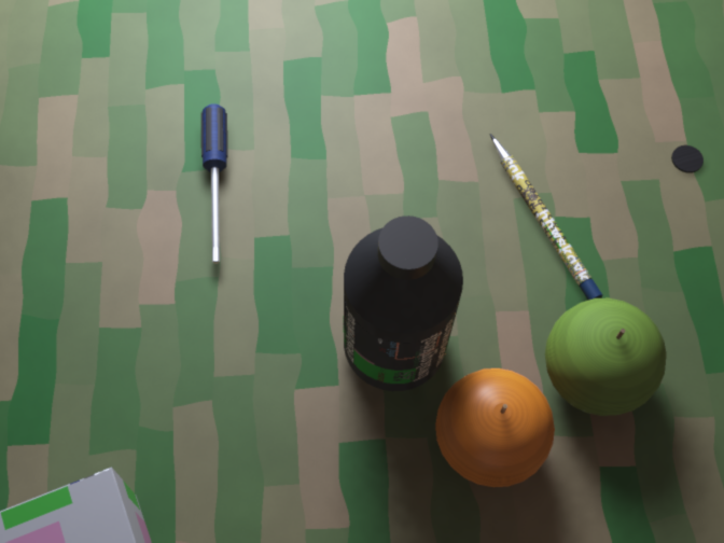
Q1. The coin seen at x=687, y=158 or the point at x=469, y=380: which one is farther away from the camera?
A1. coin seen at x=687, y=158

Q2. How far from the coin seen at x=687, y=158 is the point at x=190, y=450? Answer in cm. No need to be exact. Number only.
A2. 39

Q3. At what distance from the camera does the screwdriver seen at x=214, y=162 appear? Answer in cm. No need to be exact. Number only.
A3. 66

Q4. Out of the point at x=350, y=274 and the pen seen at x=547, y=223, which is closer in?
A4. point at x=350, y=274

